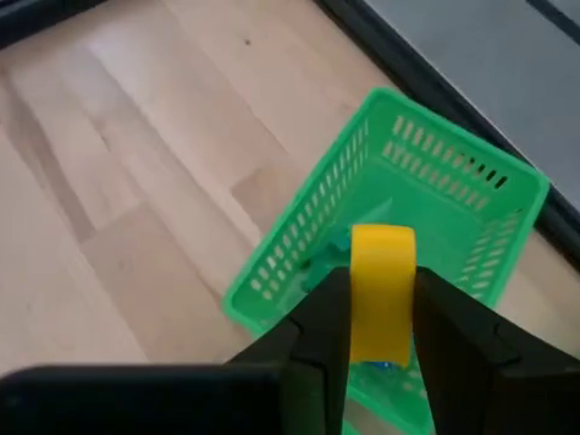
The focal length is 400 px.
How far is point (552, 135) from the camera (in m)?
0.962
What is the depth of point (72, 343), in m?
0.224
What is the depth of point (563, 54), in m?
1.045
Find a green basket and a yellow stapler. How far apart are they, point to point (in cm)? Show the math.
Green basket: pixel (447, 183), depth ≈ 25.7 cm
Yellow stapler: pixel (381, 293), depth ≈ 10.0 cm
Gap in the image plane ≈ 7.0 cm
Depth gap = 25.7 - 10.0 = 15.7 cm
Straight-line distance = √(gap in the image plane² + depth gap²) = √(7.0² + 15.7²) = 17.2 cm
